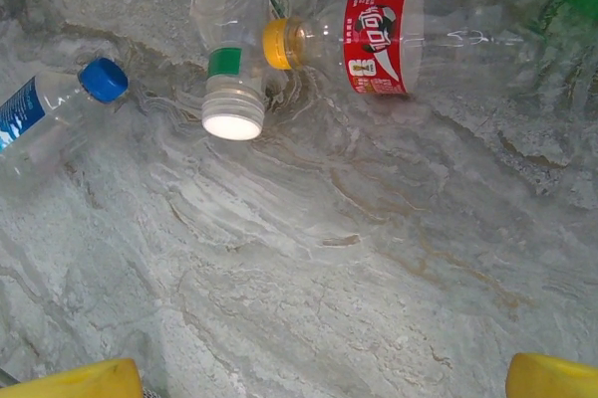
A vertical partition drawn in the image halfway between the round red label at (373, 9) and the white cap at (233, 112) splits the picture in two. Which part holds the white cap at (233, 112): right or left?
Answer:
Left
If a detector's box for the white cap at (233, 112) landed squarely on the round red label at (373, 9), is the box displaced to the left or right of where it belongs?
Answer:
Right
